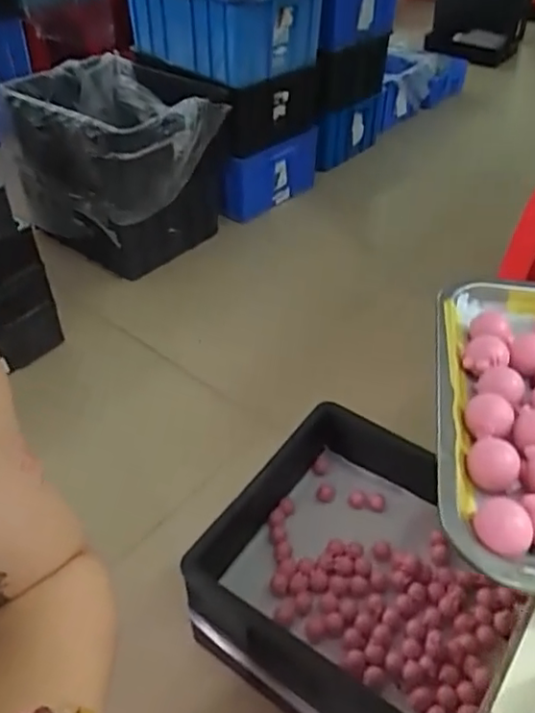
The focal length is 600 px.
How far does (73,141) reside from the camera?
1488mm

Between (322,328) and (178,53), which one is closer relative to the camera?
(178,53)

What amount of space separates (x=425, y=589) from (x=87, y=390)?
0.935 m

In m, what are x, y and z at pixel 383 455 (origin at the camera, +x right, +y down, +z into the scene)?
(0.204, 0.173, 1.064)

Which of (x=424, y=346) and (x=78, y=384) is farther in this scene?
(x=424, y=346)

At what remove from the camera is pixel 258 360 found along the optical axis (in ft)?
6.906

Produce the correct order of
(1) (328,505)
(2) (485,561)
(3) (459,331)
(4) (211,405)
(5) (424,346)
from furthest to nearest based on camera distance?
(5) (424,346), (4) (211,405), (1) (328,505), (3) (459,331), (2) (485,561)

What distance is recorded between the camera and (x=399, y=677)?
0.878 meters

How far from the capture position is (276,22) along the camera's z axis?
159.0cm

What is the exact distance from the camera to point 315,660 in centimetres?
80.6

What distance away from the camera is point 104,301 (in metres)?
2.193

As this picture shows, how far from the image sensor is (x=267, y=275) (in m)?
2.073

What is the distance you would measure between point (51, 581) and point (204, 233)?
1516mm

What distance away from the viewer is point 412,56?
2.468 meters

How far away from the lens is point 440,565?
3.296 ft

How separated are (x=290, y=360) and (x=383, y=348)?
0.323m

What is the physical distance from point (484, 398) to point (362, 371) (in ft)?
5.344

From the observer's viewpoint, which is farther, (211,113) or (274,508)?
(211,113)

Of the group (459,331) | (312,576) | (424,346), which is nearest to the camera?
(459,331)

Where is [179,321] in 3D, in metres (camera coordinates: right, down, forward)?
(-0.312, -0.127, 2.163)

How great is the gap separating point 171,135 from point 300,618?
111.7cm

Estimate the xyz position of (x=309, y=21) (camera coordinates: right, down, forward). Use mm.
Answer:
(119, -945, 1644)

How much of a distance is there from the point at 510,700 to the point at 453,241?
1.775m
